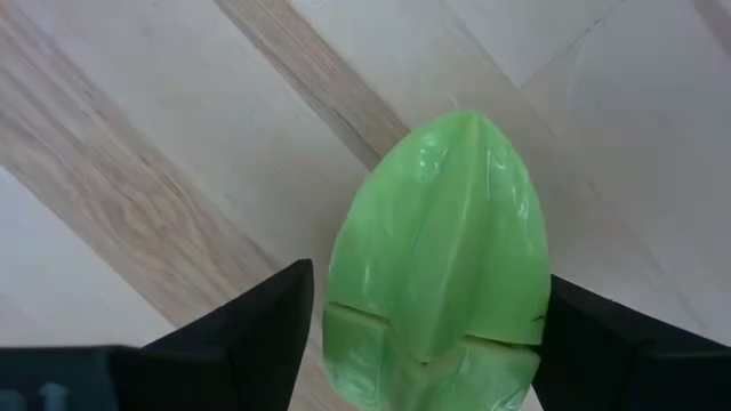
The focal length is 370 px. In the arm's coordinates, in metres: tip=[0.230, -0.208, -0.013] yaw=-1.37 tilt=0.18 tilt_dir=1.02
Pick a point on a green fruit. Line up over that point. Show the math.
Green fruit: at (440, 254)
Going straight down, the gripper lands at: (403, 273)
Error right in the picture ≈ 0.009 m
Error up in the picture ≈ 0.016 m
Picture right, in the arm's axes = (cos(yaw), sin(yaw)) = (cos(-1.37), sin(-1.37)) = (0.199, -0.980)
Picture up, in the arm's axes = (-sin(yaw), cos(yaw)) = (0.980, 0.199)
Move = error right × picture right + error up × picture up = 0.009 × (0.199, -0.980) + 0.016 × (0.980, 0.199) = (0.017, -0.006) m
Target = tip + move = (0.230, -0.208) + (0.017, -0.006) = (0.247, -0.214) m
Length of the move = √(0.017² + (-0.006)²) = 0.018 m
Lined up already (within 0.02 m)? 0.018 < 0.02, so yes
